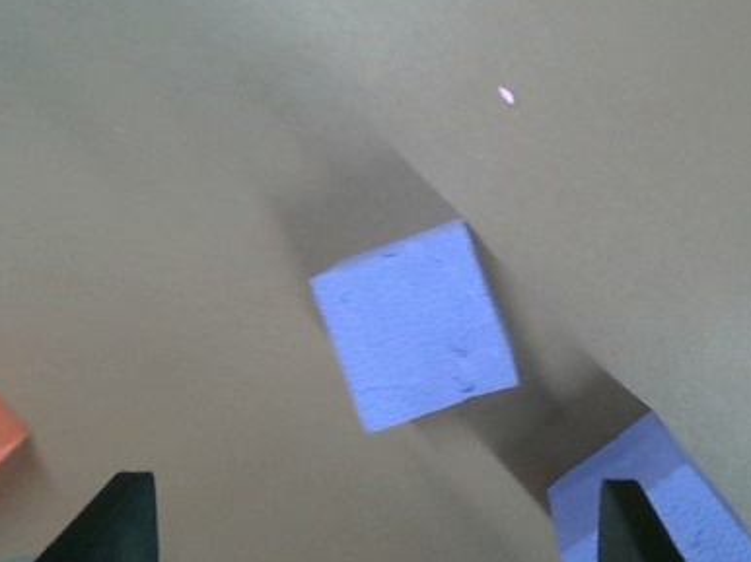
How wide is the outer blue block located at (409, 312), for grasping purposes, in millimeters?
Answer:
Somewhere near 59 millimeters.
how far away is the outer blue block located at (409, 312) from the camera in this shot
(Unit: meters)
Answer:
Close to 0.270 meters.
